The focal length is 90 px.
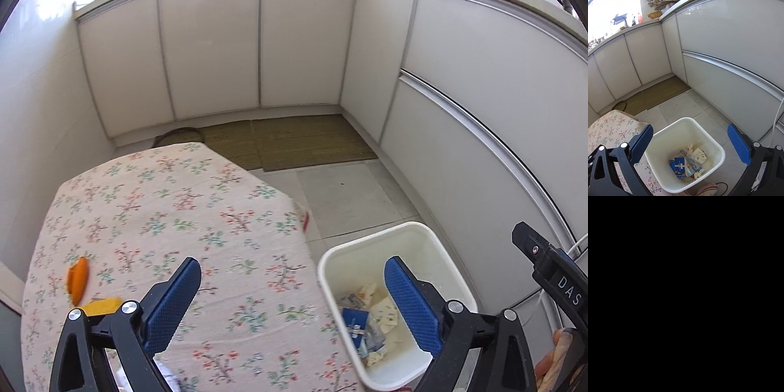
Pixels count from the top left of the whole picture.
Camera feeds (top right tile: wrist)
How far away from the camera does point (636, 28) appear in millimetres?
633

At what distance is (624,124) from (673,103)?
490mm

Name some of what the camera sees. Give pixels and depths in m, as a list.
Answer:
- bin (686, 120): 0.351 m
- blue carton (679, 166): 0.347 m

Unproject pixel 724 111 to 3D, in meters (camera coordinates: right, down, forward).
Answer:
(0.235, 0.082, 0.522)

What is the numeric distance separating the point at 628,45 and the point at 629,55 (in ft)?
0.372

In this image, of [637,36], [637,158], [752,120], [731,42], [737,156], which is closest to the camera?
[637,158]

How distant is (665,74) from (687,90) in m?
0.386

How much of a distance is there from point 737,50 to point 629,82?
104.4 cm

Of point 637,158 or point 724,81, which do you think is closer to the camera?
point 637,158

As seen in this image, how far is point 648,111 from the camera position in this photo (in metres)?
0.796

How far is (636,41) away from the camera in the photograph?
2.362 feet

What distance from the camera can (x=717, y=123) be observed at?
1.943 feet

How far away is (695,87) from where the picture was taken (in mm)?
736

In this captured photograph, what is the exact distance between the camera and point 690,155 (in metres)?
0.425

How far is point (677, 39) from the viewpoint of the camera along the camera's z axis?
0.612 m

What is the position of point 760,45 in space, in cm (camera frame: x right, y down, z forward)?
(22.6, -16.4, 18.1)

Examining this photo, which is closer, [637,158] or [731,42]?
[637,158]

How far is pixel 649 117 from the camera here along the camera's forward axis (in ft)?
2.426
